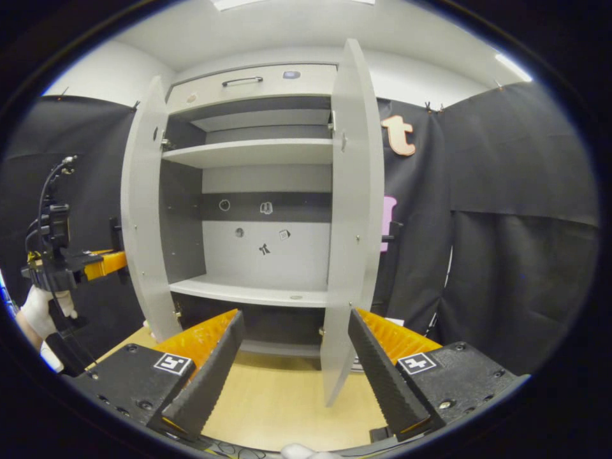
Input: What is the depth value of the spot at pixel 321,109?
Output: approx. 53.1 cm
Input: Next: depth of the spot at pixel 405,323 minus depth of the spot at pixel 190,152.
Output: approx. 66.1 cm
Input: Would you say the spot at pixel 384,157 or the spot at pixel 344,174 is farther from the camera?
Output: the spot at pixel 384,157
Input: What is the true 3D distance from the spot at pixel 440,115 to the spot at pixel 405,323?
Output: approx. 153.3 cm
